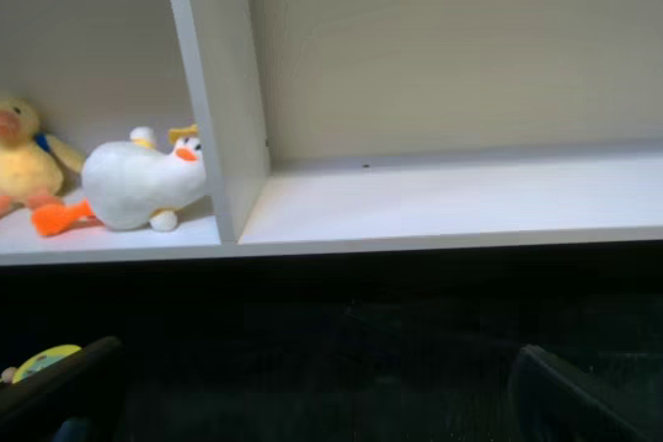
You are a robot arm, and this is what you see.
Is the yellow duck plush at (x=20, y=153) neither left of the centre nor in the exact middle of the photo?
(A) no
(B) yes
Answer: (A)
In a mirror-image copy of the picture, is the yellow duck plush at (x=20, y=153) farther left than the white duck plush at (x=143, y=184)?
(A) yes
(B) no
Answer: (B)
